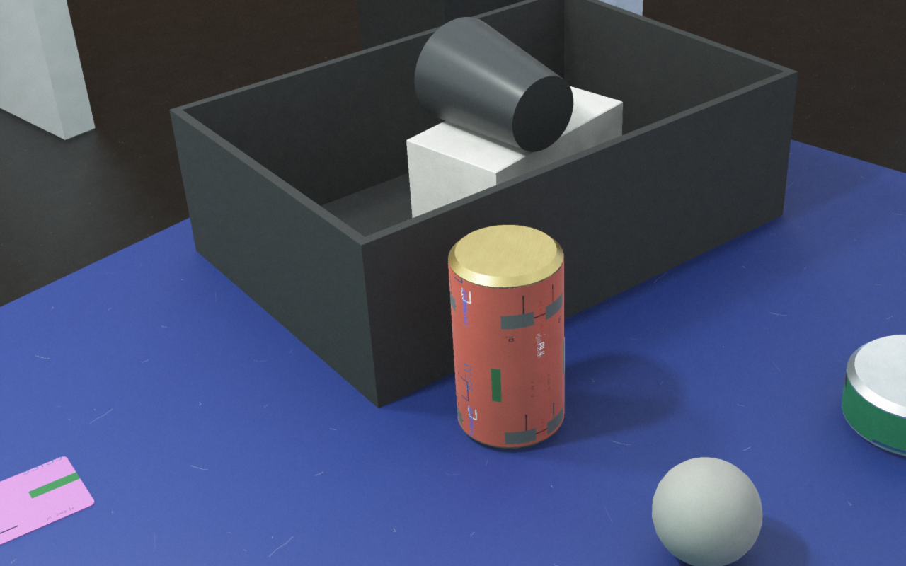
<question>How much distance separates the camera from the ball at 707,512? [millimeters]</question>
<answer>Roughly 611 mm.</answer>
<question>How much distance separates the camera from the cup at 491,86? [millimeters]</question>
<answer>Roughly 861 mm.</answer>
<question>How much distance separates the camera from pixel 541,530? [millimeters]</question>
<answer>Roughly 673 mm.</answer>
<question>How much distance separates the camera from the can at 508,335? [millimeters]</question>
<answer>Roughly 684 mm.</answer>
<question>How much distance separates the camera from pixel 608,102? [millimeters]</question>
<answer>Roughly 954 mm.</answer>
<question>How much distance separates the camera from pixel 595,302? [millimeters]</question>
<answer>Roughly 860 mm.</answer>
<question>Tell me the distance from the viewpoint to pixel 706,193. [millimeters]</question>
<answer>Roughly 886 mm.</answer>
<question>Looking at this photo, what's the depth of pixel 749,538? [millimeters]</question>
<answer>Roughly 619 mm.</answer>
